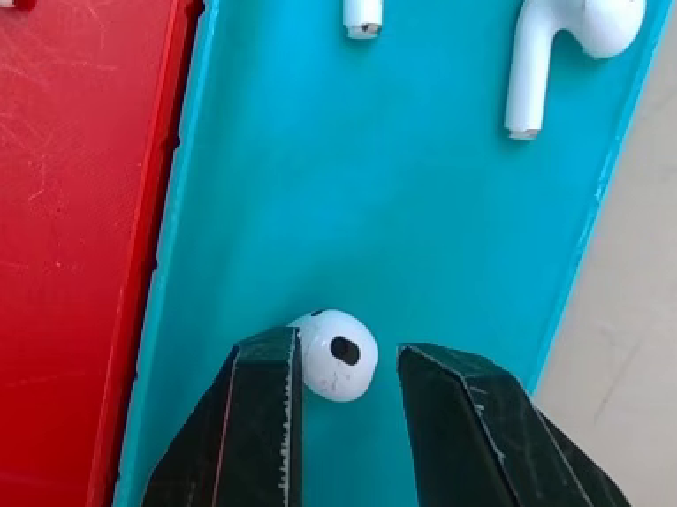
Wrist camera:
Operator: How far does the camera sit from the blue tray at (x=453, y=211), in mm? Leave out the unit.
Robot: 124
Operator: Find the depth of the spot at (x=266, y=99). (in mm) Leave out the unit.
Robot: 117
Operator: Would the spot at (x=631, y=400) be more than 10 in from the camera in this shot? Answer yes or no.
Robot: no
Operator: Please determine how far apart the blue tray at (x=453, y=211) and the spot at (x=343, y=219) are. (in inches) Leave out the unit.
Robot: 0.8
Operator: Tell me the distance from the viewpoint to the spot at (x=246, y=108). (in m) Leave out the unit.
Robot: 0.117
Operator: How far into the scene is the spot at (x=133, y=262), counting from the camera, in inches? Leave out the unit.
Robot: 4.1
